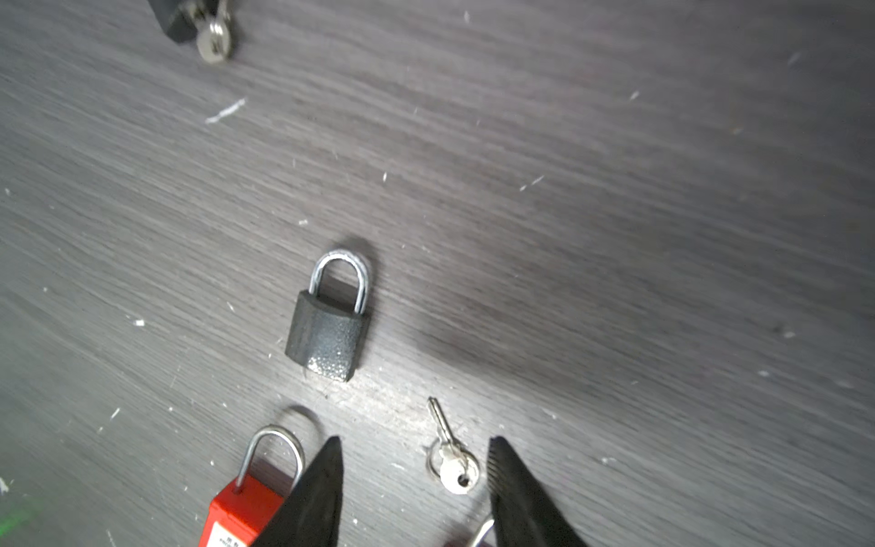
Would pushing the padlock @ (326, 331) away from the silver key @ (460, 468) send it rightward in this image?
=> no
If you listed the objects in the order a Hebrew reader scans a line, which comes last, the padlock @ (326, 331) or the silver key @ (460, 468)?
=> the padlock
